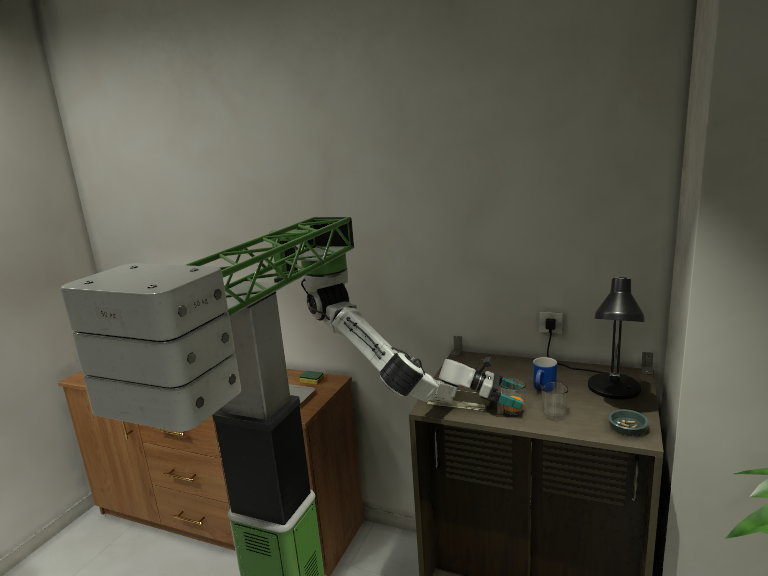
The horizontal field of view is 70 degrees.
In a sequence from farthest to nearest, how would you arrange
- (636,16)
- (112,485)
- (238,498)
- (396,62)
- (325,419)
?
(112,485) → (325,419) → (396,62) → (636,16) → (238,498)

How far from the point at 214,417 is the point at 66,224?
1956mm

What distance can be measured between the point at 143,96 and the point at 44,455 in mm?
1832

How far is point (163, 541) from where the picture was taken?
8.835ft

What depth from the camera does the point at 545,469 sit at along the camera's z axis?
5.967ft

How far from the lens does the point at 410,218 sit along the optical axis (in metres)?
2.166

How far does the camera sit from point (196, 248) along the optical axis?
2.636 meters

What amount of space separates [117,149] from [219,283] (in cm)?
198.3

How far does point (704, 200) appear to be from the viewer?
1.361 m

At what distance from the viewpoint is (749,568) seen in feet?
5.244

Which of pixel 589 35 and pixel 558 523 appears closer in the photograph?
pixel 589 35

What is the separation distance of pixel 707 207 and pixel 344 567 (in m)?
2.073

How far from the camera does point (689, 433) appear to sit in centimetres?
154.7

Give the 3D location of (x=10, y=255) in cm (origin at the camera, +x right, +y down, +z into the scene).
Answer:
(-173.1, -15.1, 252.4)

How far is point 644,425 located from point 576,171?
86.0cm

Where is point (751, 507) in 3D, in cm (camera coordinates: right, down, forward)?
(104.1, 62.2, 154.3)

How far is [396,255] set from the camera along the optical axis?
88.13 inches

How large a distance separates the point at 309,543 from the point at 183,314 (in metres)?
0.853

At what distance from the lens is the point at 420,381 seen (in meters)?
1.501

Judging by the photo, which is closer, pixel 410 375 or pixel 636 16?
pixel 410 375

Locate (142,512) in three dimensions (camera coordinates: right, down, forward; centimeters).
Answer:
(-121.4, 112.9, 273.8)

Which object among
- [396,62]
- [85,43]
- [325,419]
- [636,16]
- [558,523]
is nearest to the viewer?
[636,16]
